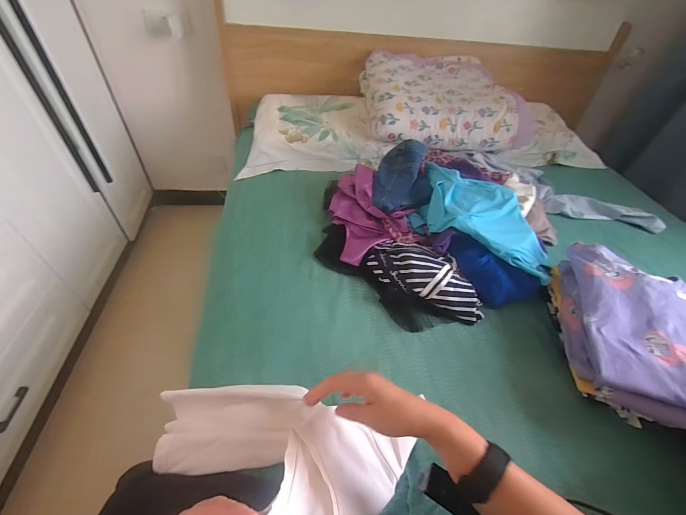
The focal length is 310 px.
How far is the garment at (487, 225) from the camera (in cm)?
76.0
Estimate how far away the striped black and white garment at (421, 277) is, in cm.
68.7
